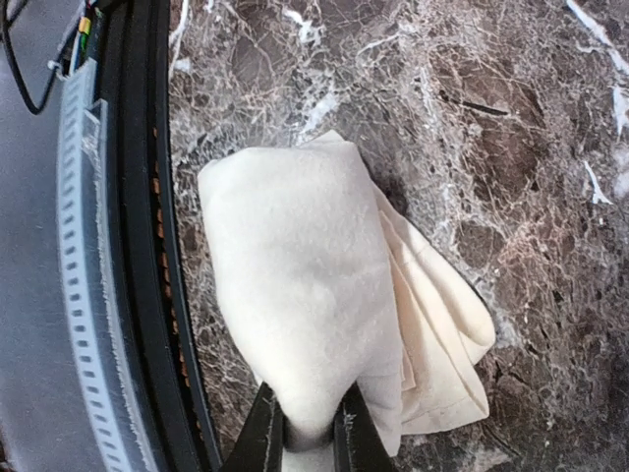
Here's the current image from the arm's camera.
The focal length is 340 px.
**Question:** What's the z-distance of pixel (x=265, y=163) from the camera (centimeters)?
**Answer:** Around 9.0 centimeters

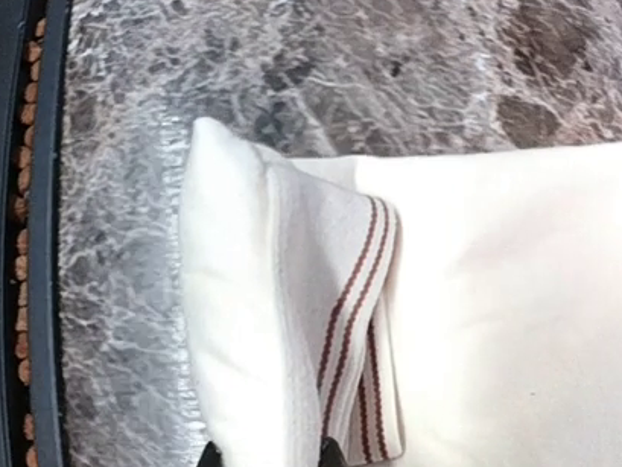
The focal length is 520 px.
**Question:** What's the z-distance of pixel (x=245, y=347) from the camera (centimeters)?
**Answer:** Around 7.9 centimeters

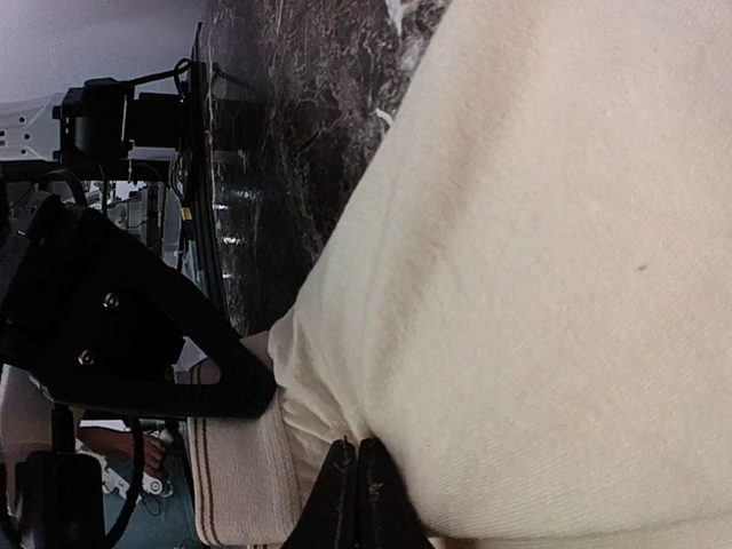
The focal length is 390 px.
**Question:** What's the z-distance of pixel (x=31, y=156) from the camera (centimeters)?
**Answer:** Around 28.3 centimeters

